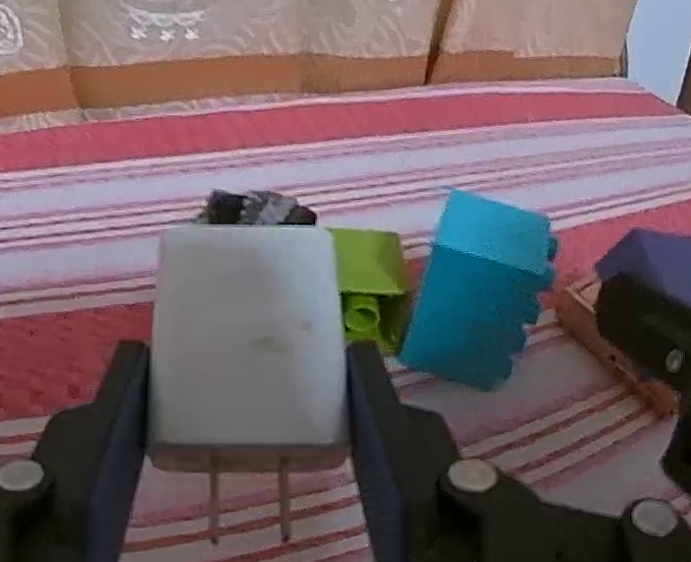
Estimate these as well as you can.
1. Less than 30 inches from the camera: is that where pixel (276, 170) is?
Yes.
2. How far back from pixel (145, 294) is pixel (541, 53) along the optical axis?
About 10.5 inches.
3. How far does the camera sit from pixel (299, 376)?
About 4.4 inches.
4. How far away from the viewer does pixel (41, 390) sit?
About 7.8 inches.
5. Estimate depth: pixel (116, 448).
About 3.5 inches.
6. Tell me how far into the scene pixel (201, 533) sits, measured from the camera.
About 6.7 inches.
